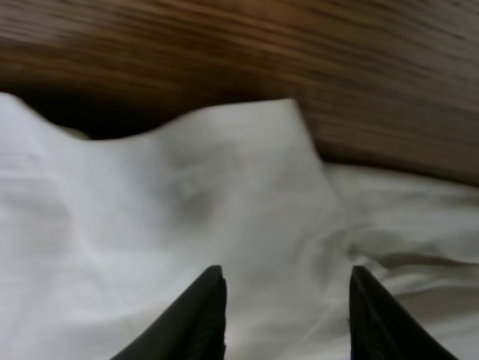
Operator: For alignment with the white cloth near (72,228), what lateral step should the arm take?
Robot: 7.1 cm to the left.
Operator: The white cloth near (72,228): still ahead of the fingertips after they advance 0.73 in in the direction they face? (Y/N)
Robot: Y.
